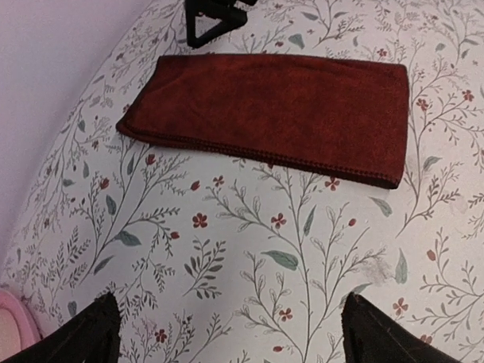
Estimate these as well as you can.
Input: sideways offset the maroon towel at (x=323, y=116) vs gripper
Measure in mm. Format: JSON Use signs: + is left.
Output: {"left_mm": -95}
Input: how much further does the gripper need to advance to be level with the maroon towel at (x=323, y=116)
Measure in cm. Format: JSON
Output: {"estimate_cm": 20.3}
